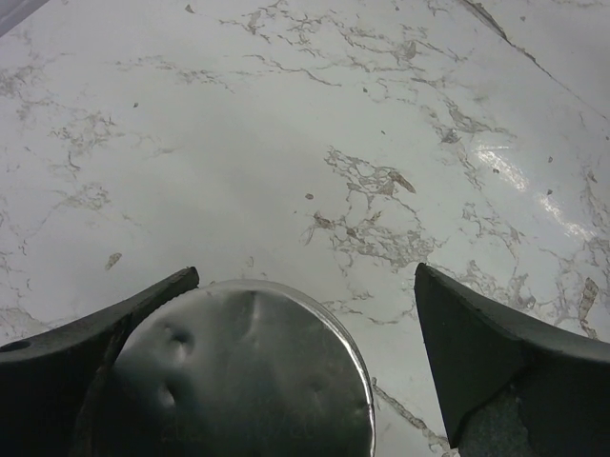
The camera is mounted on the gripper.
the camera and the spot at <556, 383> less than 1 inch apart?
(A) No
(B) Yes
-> A
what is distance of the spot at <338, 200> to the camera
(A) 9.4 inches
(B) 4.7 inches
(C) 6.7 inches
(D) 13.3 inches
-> A
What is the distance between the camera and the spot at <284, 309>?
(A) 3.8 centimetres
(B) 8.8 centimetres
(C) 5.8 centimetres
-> B
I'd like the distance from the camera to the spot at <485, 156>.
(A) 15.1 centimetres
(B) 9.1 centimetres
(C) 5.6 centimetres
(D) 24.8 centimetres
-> D
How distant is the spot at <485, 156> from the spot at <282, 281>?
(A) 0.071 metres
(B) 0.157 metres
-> B
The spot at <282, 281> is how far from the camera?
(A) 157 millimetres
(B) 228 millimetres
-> B
